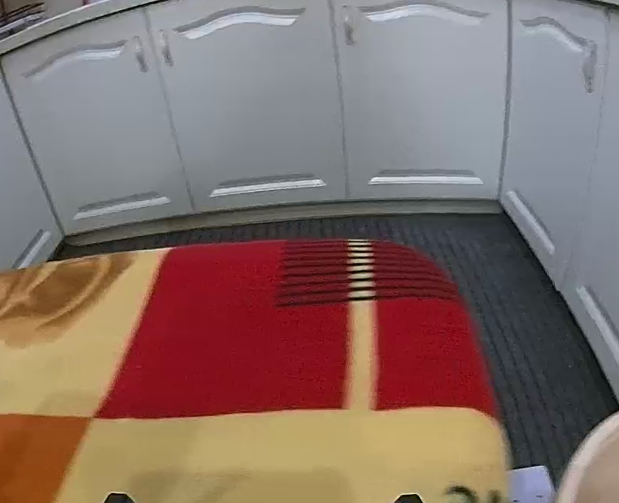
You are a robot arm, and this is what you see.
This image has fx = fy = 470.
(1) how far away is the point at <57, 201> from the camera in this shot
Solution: ~52.6 inches
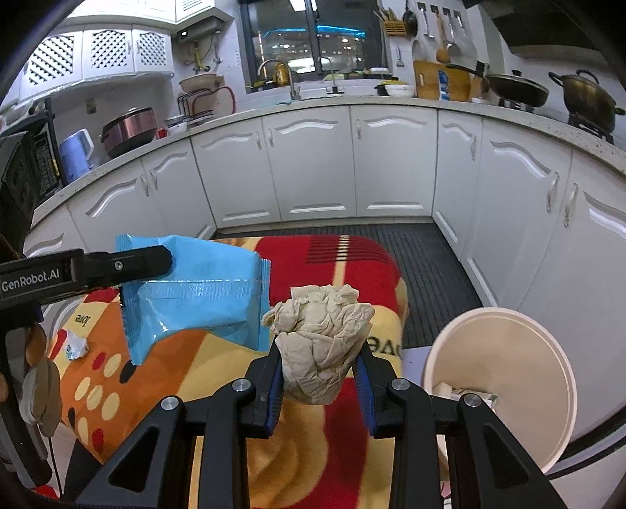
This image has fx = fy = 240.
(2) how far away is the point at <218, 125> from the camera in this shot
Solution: ~40.9 inches
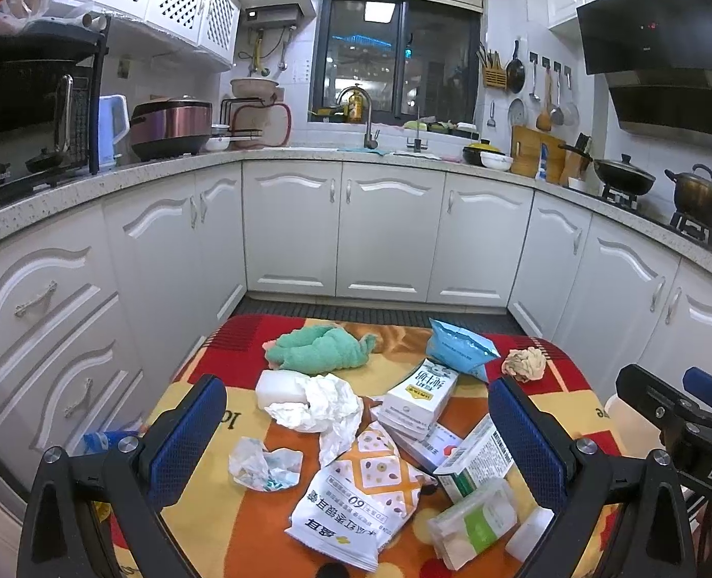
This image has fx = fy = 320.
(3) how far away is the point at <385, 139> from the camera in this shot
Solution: ~64.7 inches
